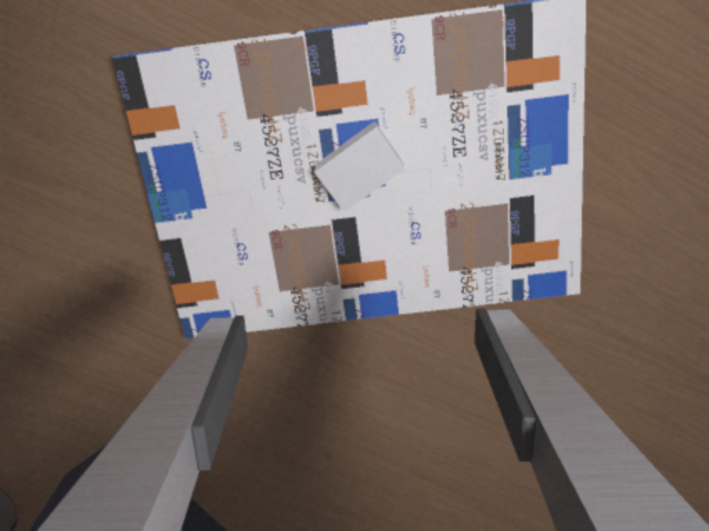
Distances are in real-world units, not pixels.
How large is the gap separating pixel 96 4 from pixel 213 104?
8.2cm

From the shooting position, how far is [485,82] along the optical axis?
309 mm

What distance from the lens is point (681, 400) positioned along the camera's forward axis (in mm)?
405

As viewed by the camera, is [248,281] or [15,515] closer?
[248,281]

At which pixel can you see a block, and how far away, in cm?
(359, 166), 30.2 cm

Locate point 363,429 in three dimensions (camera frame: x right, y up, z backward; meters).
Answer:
(0.006, -0.116, -0.411)

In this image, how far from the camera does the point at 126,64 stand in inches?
11.95

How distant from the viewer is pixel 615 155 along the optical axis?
0.342 meters

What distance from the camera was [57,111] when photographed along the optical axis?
1.082 feet

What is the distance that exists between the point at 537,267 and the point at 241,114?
192mm

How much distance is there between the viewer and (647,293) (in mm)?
375

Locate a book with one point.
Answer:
[418,233]

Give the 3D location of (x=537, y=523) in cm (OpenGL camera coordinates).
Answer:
(14.0, -19.7, -44.5)

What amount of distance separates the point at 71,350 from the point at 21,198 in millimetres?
104

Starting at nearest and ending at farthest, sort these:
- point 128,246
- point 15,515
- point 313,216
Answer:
point 313,216 < point 128,246 < point 15,515

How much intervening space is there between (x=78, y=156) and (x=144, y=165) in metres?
0.048

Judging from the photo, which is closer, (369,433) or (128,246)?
(128,246)

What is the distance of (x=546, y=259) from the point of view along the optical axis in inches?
13.62

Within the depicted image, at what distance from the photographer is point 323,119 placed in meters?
0.315
